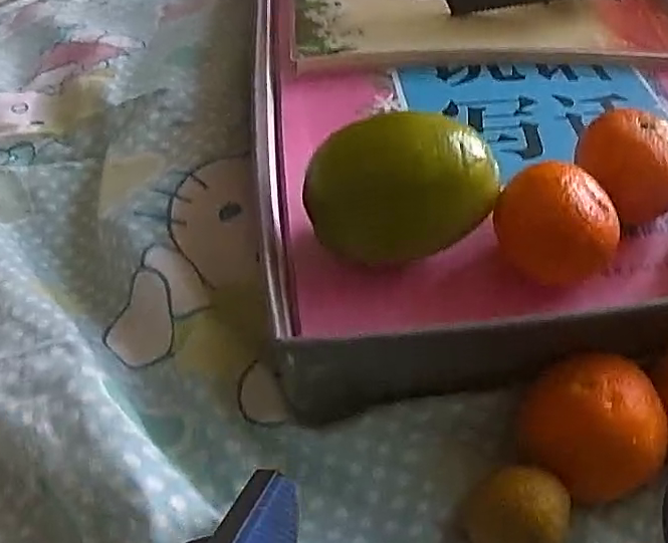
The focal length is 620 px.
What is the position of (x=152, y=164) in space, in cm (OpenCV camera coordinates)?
(-6.6, -3.8, 21.3)

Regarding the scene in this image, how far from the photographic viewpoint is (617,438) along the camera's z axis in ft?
0.422

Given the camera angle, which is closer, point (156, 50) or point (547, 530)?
point (547, 530)

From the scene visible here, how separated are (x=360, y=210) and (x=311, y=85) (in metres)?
0.108

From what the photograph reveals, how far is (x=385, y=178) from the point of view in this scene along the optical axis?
0.161m

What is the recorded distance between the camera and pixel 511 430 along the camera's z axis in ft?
0.500

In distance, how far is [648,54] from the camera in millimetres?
254

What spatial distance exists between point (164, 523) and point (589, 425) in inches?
3.84

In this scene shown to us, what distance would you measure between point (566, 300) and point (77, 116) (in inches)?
8.13

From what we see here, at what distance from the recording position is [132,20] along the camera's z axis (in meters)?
0.296

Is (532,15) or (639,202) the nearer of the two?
(639,202)

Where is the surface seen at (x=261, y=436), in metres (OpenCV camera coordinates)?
(-0.019, 0.041, 0.151)

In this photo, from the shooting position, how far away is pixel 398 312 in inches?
6.92

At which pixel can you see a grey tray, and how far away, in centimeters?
[591,339], 14.4 centimeters

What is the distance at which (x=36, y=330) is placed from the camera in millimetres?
159

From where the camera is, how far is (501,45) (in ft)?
0.839

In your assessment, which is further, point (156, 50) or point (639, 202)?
point (156, 50)

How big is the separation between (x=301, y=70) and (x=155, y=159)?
7.8 centimetres
